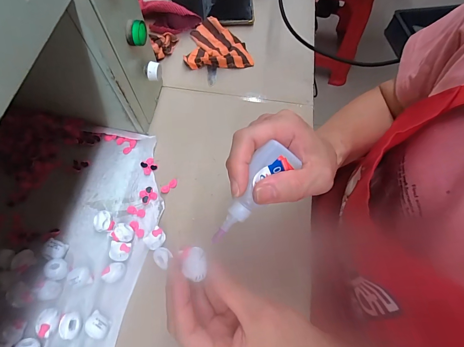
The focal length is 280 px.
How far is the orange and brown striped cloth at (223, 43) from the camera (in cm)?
49.1
